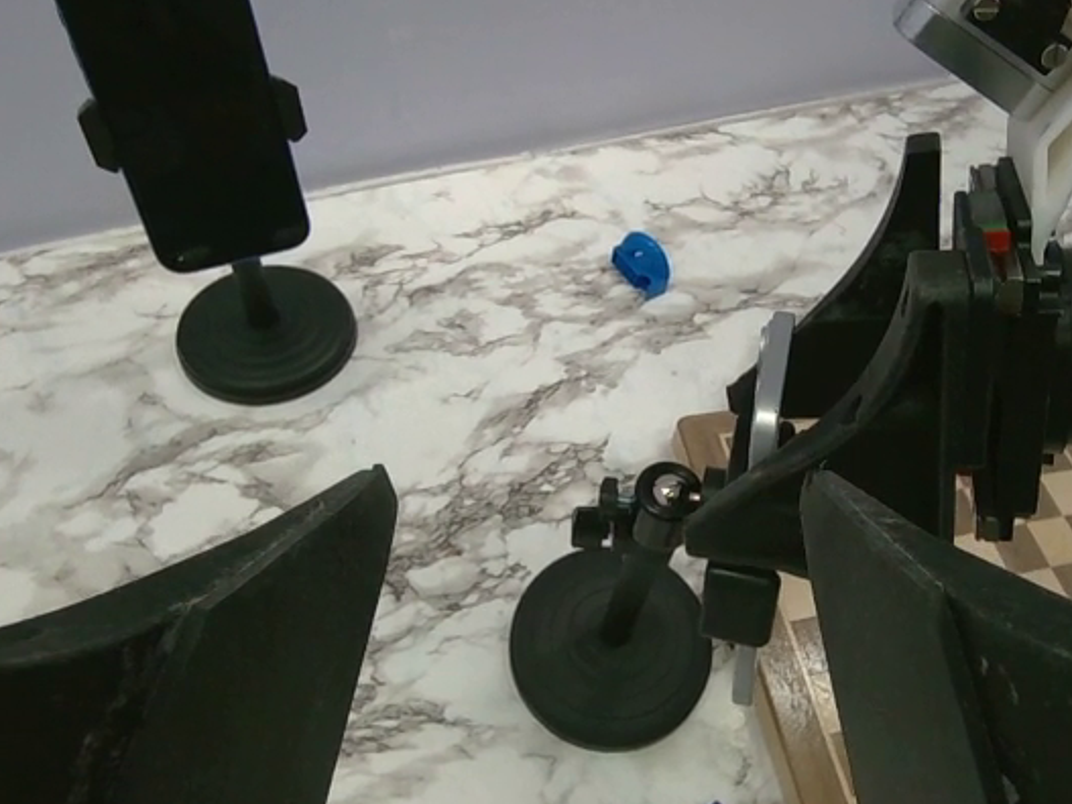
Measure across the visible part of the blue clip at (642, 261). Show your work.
Real span ≈ 4.7 cm
Edge pixels: (623, 242), (666, 285)
Span in pixels = sqrt((666 - 623)^2 + (285 - 242)^2) = 61 px
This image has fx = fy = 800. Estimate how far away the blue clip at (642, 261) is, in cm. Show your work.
Distance from the camera = focal length * real span / span in pixels = 800 * 4.7 / 61 = 61.6 cm
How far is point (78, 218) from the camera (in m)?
0.565
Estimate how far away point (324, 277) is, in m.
0.560
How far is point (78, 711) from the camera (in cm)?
6.6
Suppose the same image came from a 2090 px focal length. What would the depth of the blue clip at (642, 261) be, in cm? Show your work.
Distance from the camera = focal length * real span / span in pixels = 2090 * 4.7 / 61 = 161.0 cm
